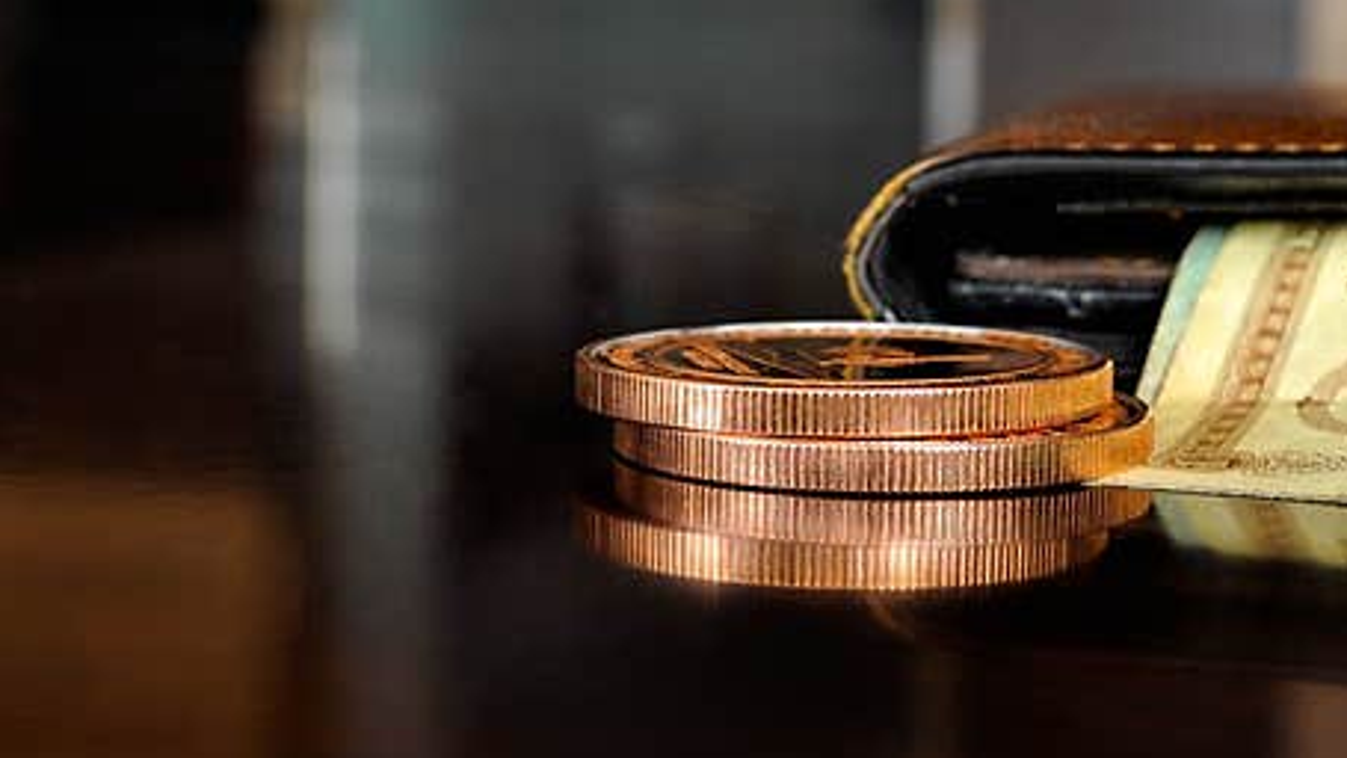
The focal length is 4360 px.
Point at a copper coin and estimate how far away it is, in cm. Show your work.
Location: (901, 454)
Opposite edges: (629, 460), (1144, 454)
Apparent size = √((1144 - 629)² + (460 - 454)²) = 515 px
Actual size ≈ 3.6 cm
Distance from the camera = focal length · actual size / apparent size = 4360 · 3.6 / 515 = 30.5 cm
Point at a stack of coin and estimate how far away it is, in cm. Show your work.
Location: (860, 451)
Opposite edges: (617, 451), (1144, 457)
Apparent size = √((1144 - 617)² + (457 - 451)²) = 527 px
Actual size ≈ 3.6 cm
Distance from the camera = focal length · actual size / apparent size = 4360 · 3.6 / 527 = 29.8 cm
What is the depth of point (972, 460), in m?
0.30
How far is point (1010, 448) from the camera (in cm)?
30.0
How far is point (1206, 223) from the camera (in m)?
0.36
